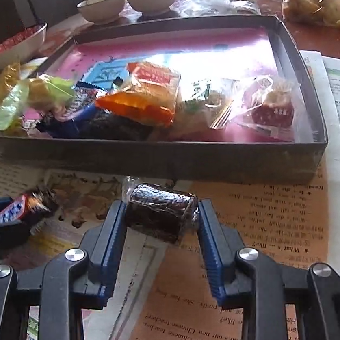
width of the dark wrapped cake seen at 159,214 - 3.1 centimeters
